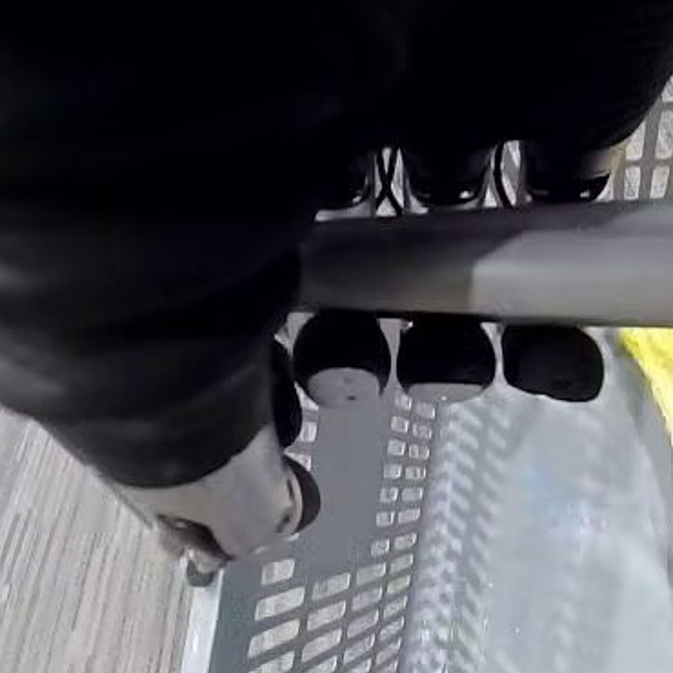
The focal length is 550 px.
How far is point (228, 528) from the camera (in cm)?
9.2
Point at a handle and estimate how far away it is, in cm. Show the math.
Location: (639, 261)
Edges: (613, 324), (615, 203)
Apparent size = √((615 - 613)² + (324 - 203)²) = 121 px
Physical size ≈ 1.7 cm
Depth = focal length × physical size / apparent size = 550 × 1.7 / 121 = 7.7 cm
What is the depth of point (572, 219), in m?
0.079
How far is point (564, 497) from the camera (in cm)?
32.1
